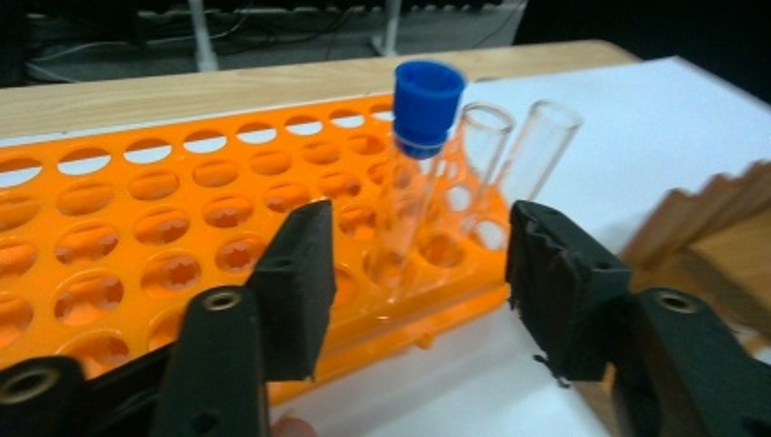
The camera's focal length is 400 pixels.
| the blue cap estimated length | 1 inch |
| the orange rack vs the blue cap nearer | The blue cap |
